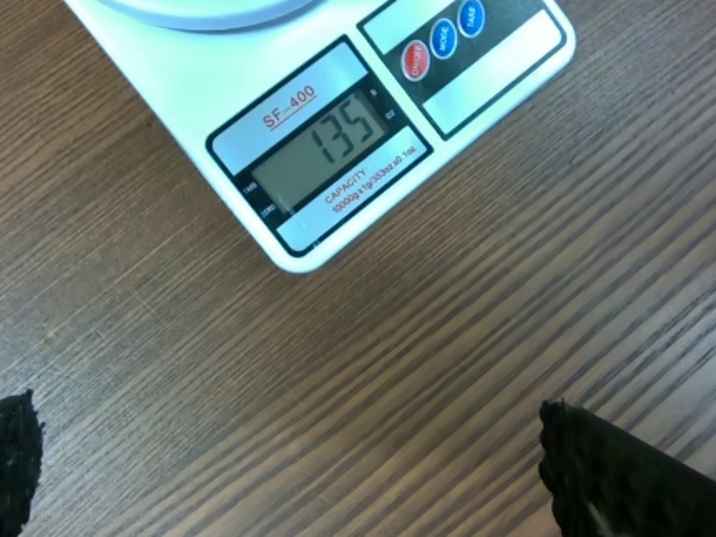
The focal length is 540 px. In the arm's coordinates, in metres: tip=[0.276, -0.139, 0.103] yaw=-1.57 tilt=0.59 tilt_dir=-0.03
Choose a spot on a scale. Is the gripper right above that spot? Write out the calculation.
Scale: pixel (323, 68)
Going straight down, the gripper lands at: (297, 364)
Offset right in the picture ~ 0.008 m
Offset up in the picture ~ 0.110 m
Picture right, in the arm's axes = (cos(yaw), sin(yaw)) = (cos(-1.57), sin(-1.57)) = (0.001, -1.000)
Picture up, in the arm's axes = (-sin(yaw), cos(yaw)) = (1.000, 0.001)
Move = offset right * picture right + offset up * picture up = 0.008 * (0.001, -1.000) + 0.110 * (1.000, 0.001) = (0.110, -0.008) m
Goal = tip + move = (0.276, -0.139) + (0.110, -0.008) = (0.386, -0.147) m
Length of the move = sqrt(0.110**2 + (-0.008)**2) = 0.110 m
Lined up (within 0.02 m)? 0.110 >= 0.02, so no
